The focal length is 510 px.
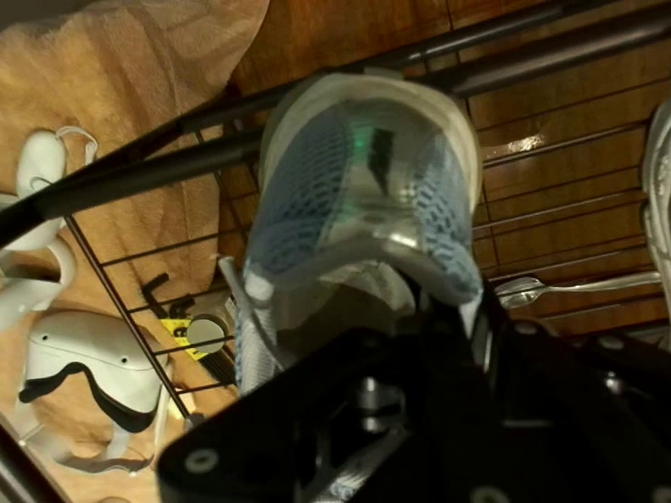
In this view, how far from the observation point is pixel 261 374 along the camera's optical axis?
15.9cm

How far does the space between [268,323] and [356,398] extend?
4.4cm

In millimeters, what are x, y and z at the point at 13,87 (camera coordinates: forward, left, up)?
(561, 340, 174)

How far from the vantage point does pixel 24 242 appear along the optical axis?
58.0 cm

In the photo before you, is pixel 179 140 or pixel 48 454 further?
pixel 48 454

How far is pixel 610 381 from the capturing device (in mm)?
111

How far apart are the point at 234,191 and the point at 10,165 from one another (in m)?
0.26

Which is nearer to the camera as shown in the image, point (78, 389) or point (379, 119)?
point (379, 119)

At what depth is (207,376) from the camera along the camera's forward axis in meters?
0.70

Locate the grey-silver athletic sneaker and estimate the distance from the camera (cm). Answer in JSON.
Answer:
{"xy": [362, 216], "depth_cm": 12.8}

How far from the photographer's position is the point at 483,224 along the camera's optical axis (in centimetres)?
56.8

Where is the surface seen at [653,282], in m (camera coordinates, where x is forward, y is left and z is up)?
(0.572, -0.364, -0.036)

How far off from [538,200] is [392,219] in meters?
0.47

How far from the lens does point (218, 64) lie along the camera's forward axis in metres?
0.51

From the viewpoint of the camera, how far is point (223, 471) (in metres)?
0.08

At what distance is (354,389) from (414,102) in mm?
96

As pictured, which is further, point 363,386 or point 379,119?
point 379,119

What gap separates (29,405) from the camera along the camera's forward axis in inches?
28.93
